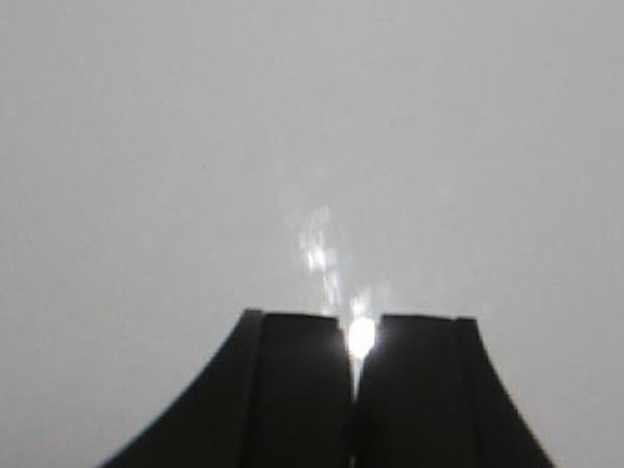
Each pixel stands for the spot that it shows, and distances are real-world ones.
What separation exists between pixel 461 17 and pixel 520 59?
55 mm

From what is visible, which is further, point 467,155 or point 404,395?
point 467,155

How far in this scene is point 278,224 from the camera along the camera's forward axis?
0.492m

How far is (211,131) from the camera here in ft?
1.781

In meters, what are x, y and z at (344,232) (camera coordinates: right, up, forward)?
(0.017, 0.001, 0.481)

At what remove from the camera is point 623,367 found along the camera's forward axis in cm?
40.9

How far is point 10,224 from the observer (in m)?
0.522

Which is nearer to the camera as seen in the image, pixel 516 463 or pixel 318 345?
pixel 516 463

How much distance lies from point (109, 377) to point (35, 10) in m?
0.313

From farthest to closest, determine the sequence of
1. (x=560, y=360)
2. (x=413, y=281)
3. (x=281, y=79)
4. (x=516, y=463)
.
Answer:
1. (x=281, y=79)
2. (x=413, y=281)
3. (x=560, y=360)
4. (x=516, y=463)

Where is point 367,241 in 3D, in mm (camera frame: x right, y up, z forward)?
(30, -4, 475)

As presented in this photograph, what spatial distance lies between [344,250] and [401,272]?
34mm

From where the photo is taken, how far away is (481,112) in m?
0.518

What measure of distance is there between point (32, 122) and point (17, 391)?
0.625 ft

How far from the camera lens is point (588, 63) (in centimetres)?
52.9

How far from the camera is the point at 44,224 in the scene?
0.518 metres

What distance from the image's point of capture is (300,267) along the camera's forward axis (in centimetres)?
47.2

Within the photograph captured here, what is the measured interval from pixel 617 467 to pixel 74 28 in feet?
1.470

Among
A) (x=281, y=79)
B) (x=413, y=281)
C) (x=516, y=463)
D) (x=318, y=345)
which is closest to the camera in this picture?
(x=516, y=463)

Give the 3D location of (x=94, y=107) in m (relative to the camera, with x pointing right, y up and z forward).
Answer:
(-0.136, 0.080, 0.571)

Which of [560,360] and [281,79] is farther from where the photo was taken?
[281,79]

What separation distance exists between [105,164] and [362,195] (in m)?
0.158

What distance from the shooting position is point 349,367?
0.352 feet
